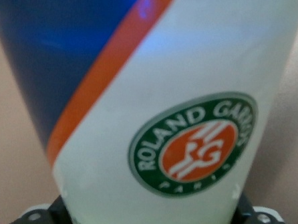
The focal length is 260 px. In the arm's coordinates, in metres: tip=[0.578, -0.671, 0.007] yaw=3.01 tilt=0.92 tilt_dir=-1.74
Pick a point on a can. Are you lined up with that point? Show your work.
Can: pixel (159, 103)
Spot straight below the gripper: (157, 202)
Error right in the image ≈ 0.001 m
Error up in the image ≈ -0.032 m (measured parallel to the ground, though from here the point appears above the landing spot)
Image right, in the arm's axes = (cos(yaw), sin(yaw)) = (cos(3.01), sin(3.01)) = (-0.991, 0.131)
Image up, in the arm's axes = (-sin(yaw), cos(yaw)) = (-0.131, -0.991)
Move = error right * image right + error up * image up = 0.001 * (-0.991, 0.131) + (-0.032) * (-0.131, -0.991) = (0.003, 0.032) m
Target = tip + move = (0.578, -0.671) + (0.003, 0.032) = (0.581, -0.639) m
Distance to move = sqrt(0.003^2 + 0.032^2) = 0.032 m
Lined up (within 0.02 m)? 0.032 >= 0.02, so no
